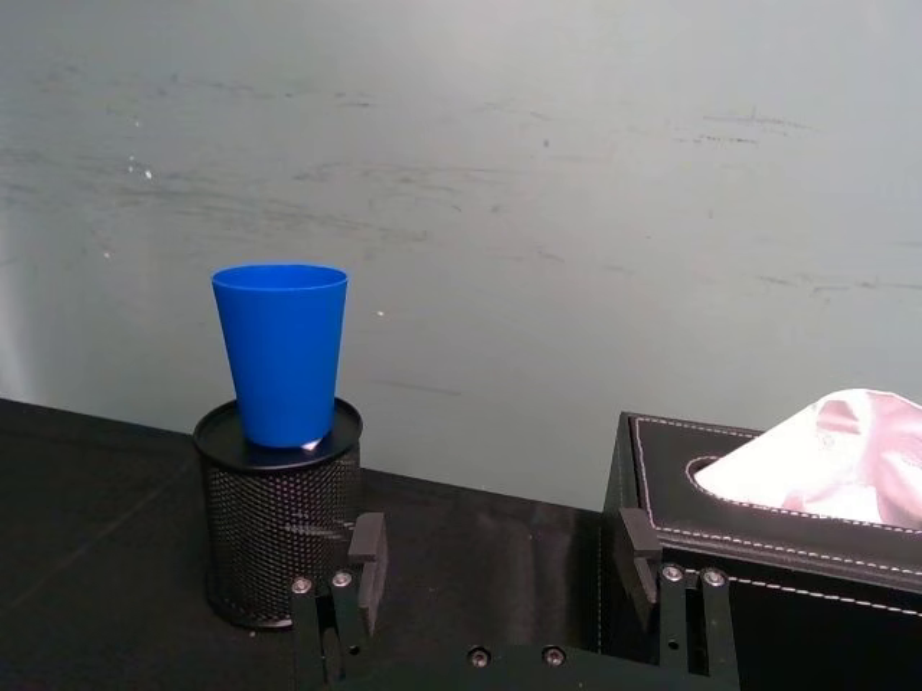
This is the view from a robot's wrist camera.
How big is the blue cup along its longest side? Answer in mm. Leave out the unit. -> 94
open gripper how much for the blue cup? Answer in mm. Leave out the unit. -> 50
